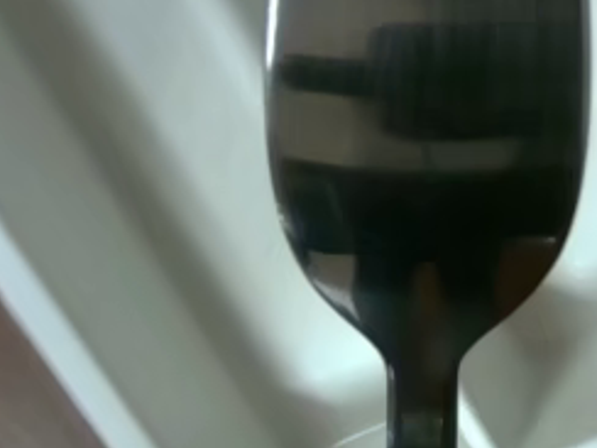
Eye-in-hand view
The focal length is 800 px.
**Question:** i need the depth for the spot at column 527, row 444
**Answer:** 0.246 m.

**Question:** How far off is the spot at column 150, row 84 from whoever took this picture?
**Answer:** 0.282 m.

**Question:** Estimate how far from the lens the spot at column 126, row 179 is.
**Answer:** 0.295 m.

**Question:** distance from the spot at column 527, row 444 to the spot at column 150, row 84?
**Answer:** 0.174 m.

